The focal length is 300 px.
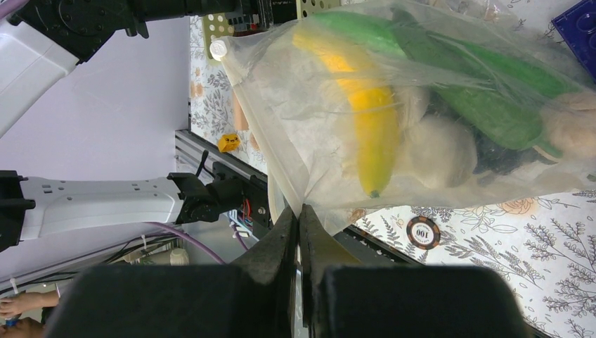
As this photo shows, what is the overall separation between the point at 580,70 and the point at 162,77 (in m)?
0.76

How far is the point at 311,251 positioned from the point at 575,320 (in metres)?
0.32

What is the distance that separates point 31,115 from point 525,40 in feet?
2.58

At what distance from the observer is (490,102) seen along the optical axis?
0.23m

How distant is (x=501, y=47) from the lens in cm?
24.8

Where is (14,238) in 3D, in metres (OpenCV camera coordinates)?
(-0.317, 0.073, 0.332)

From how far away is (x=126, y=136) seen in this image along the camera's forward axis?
72.2cm

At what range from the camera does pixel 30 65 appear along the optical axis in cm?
26.5

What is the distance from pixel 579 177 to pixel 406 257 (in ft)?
0.64

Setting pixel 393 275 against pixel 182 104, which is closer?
pixel 393 275

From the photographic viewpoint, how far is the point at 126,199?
43.0cm

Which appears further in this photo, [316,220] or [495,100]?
[495,100]

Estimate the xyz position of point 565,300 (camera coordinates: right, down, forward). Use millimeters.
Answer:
(239, 115, 271)

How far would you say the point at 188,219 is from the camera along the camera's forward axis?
0.52 metres

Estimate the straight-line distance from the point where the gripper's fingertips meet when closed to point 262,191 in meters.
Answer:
0.41

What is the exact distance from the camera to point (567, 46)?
239 millimetres

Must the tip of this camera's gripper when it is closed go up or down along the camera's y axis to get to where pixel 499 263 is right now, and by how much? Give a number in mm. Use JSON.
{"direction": "down", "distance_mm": 74}

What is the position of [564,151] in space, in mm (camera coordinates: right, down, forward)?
(207, -17, 236)

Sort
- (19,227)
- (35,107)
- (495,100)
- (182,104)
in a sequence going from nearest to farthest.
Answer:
(495,100)
(19,227)
(35,107)
(182,104)

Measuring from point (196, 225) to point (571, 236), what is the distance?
0.76m

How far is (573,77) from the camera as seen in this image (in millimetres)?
238

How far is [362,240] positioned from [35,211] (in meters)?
0.40

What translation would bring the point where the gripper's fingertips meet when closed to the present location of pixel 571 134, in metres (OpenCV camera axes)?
(0.209, -0.048, 0.082)

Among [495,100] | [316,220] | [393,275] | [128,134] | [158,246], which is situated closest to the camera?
[393,275]

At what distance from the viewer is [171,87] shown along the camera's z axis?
0.76 metres

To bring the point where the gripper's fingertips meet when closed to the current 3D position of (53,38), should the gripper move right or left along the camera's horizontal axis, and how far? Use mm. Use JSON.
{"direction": "left", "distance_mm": 216}
